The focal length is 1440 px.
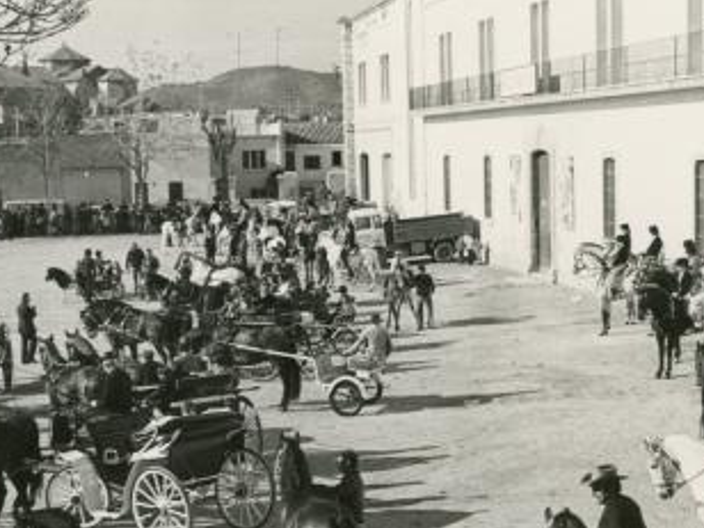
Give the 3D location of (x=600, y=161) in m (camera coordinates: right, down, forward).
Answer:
(4.67, -1.94, 26.94)

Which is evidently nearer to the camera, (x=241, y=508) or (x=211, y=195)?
(x=241, y=508)

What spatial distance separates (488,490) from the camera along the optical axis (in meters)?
13.8

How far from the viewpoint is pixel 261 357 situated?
63.8 ft

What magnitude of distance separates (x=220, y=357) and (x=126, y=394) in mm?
5208

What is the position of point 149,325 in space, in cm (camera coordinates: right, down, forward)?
(-300, 92, 2172)

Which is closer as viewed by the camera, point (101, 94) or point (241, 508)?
point (241, 508)

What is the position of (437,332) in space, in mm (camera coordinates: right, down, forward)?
(1433, 1147, 24032)

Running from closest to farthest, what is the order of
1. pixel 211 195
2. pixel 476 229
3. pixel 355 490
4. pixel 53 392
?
pixel 355 490
pixel 53 392
pixel 476 229
pixel 211 195

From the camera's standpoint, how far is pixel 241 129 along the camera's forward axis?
243 ft

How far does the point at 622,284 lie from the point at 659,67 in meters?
4.10

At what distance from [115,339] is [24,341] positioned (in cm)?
262

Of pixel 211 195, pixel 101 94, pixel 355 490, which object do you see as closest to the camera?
pixel 355 490

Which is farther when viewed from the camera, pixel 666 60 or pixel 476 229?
pixel 476 229

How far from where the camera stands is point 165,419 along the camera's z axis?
1269 cm

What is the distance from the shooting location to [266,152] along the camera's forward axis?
7181 cm

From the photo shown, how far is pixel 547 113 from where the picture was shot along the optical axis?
29893 millimetres

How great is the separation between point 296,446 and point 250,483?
91.7 inches

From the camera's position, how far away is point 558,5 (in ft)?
95.0

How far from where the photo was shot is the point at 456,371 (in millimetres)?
20140

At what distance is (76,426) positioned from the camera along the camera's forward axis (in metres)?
14.1

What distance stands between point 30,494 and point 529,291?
54.9 feet

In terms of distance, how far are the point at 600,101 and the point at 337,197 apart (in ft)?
94.3
